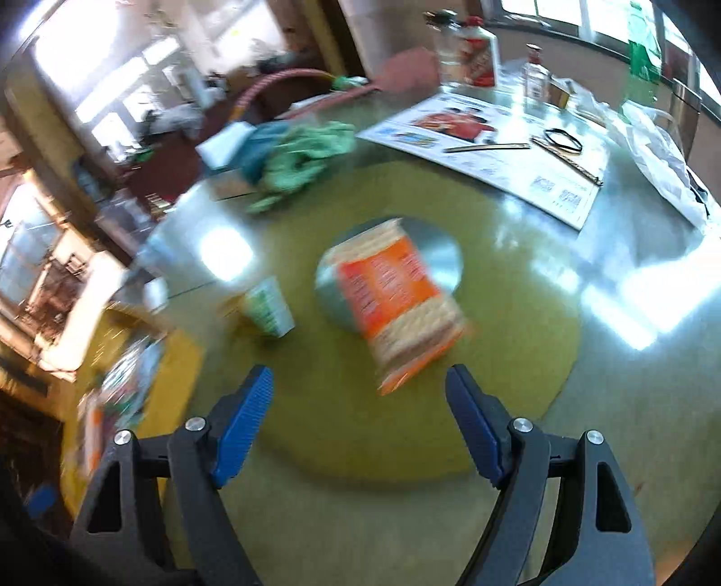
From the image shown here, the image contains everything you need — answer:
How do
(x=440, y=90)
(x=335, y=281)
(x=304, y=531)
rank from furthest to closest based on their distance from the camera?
(x=440, y=90), (x=335, y=281), (x=304, y=531)

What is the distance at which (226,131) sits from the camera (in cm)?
33.0

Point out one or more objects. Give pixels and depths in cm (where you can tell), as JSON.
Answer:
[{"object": "printed sheet", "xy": [504, 169], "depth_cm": 25.4}, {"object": "white plastic bag", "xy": [663, 153]}]

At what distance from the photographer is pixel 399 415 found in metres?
0.173

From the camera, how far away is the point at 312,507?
0.523ft

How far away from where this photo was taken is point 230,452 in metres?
0.067

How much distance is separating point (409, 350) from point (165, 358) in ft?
0.633

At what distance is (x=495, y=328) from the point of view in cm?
18.1

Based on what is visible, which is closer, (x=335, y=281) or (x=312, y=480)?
(x=312, y=480)

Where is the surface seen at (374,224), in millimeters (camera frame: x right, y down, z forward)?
(16, -71, 263)

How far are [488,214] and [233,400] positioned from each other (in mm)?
249

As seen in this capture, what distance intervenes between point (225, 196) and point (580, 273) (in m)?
0.452

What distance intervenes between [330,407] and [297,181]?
258 millimetres

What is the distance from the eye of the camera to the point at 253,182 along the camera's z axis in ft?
1.128

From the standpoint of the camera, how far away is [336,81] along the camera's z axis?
18.97 inches

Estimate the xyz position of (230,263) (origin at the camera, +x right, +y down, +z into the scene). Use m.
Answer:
(-0.149, -0.040, 0.300)

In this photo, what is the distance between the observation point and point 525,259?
0.653 ft

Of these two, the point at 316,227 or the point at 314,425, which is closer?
the point at 314,425
